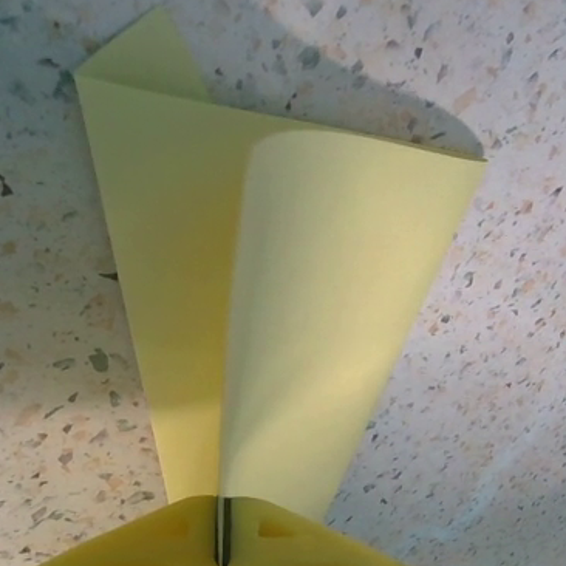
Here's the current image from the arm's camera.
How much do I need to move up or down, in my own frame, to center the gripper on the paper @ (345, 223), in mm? Looking through the wrist camera, the vertical separation between the gripper's forward line and the paper is 37 millimetres up.
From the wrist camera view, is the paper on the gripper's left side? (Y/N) N
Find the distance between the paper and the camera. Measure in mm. The paper is at a depth of 108 millimetres.
